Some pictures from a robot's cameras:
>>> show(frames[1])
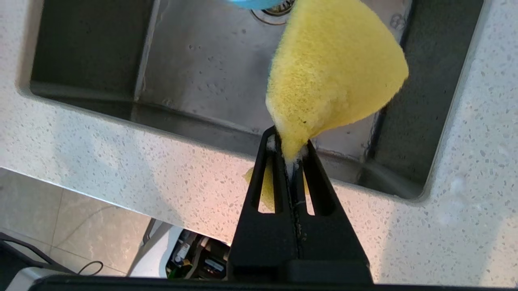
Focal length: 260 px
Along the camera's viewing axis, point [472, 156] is 0.256 metres out.
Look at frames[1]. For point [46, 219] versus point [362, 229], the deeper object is point [46, 219].
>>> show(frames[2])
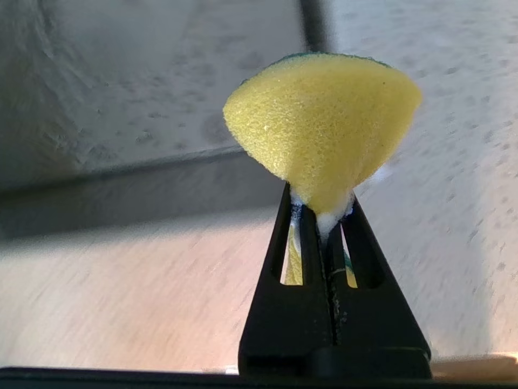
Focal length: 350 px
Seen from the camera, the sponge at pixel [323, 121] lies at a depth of 0.094 metres.
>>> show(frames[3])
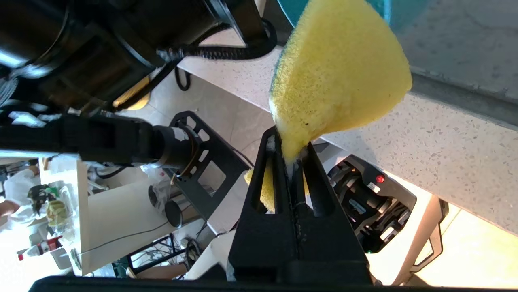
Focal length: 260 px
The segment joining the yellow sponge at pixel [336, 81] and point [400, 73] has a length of 0.031 metres.
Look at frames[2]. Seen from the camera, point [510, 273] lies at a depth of 0.179 metres.
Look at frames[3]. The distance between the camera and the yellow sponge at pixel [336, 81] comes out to 0.098 metres.
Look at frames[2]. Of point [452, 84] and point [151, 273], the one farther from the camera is point [151, 273].
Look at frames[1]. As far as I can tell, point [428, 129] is 0.297 metres from the camera.
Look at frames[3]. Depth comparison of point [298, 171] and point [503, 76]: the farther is point [503, 76].
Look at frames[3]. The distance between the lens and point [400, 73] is 0.106 metres.
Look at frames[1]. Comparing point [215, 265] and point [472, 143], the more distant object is point [215, 265].
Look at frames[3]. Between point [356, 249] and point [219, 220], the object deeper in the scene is point [219, 220].
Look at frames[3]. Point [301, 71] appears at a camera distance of 0.098 metres.
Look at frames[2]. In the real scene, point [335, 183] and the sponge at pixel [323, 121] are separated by 0.018 metres, point to point.
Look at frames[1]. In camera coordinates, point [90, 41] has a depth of 0.414 metres.
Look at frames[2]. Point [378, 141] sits 0.097 metres from the camera.
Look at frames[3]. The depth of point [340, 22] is 0.096 metres.
